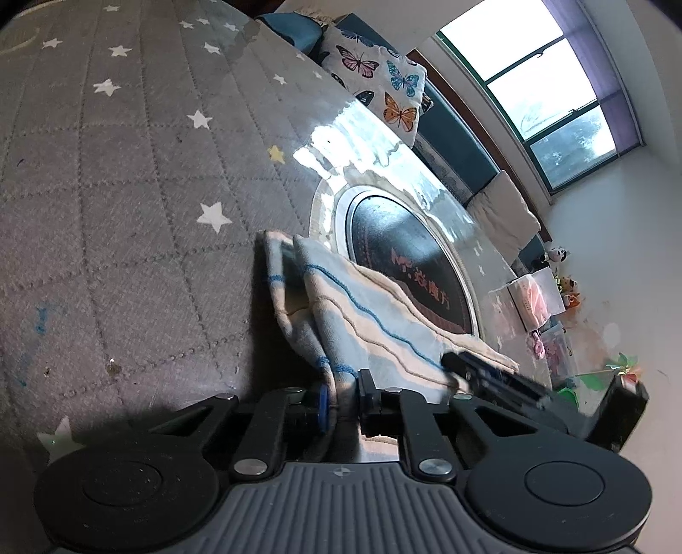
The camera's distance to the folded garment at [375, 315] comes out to 215 mm.
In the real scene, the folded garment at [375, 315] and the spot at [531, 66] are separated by 2949 mm, point to point.
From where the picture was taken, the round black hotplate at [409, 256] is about 365 mm away.
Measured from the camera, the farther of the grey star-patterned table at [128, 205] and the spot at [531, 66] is the spot at [531, 66].
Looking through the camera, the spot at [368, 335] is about 194 mm away.
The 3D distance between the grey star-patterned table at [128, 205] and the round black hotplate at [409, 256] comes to 298 mm.
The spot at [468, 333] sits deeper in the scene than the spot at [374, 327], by 194 mm.
